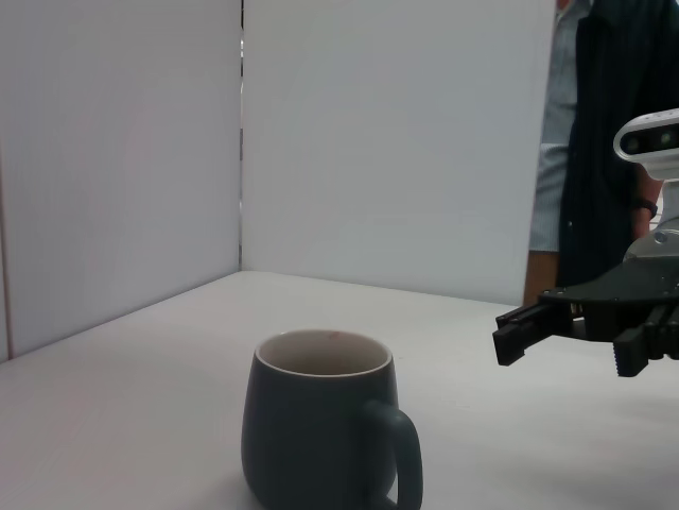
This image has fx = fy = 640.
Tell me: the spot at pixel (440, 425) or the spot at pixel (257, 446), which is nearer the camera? The spot at pixel (257, 446).
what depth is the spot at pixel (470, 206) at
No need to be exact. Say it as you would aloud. Eighty-three centimetres.
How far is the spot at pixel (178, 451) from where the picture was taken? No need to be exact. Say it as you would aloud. Forty-four centimetres.
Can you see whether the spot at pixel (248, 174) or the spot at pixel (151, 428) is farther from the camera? The spot at pixel (248, 174).
